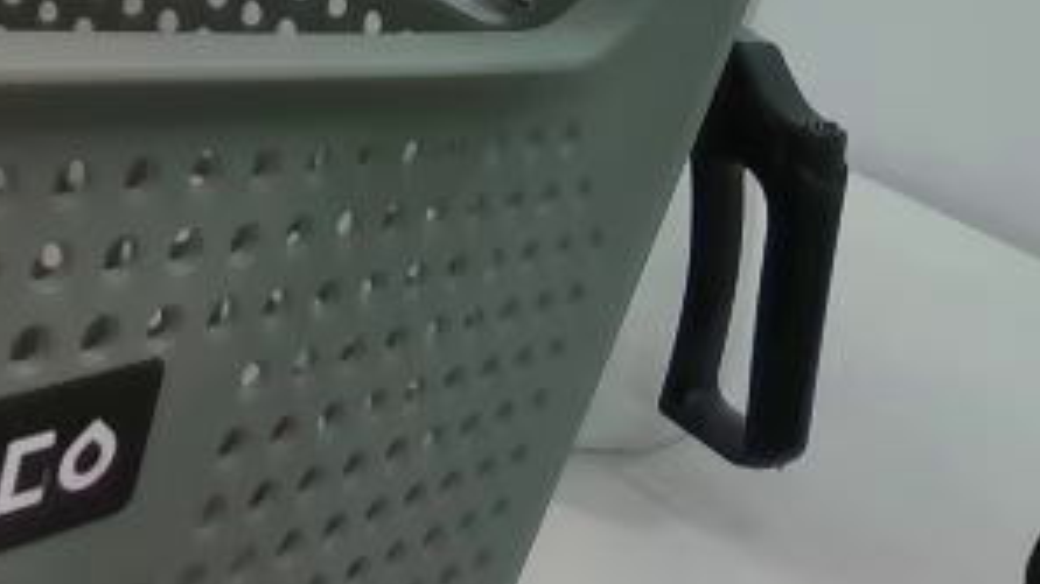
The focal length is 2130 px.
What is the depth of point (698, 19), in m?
0.344
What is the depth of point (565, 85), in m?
0.311
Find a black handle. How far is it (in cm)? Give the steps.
Pixel: (761, 131)
Endpoints: (725, 460), (785, 66)
Size in pixels = sqrt((785 - 725)^2 + (460 - 66)^2) = 399 px
Physical size ≈ 10.5 cm
Distance = focal length * physical size / size in pixels = 2130 * 10.5 / 399 = 56.1 cm
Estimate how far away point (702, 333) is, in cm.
56.2
